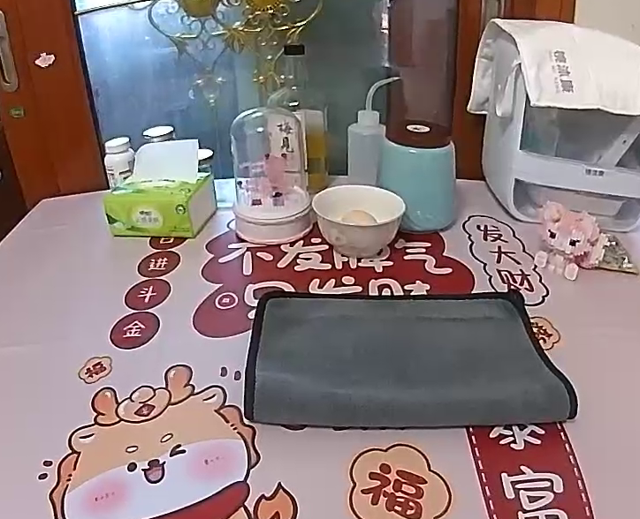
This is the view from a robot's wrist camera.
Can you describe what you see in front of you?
A folded grey cloth with black edging lies on a pink tablecloth with Chinese characters and a cartoon animal, with a tissue pack, a glass dome, a bowl, bottles and other household items behind it.

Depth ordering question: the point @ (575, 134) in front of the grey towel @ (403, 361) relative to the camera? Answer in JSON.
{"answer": false}

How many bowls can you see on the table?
Just one.

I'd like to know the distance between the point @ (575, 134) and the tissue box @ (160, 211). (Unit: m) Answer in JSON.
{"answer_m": 0.584}

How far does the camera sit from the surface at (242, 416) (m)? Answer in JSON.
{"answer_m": 0.458}

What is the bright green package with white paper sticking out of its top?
A pack of tissues.

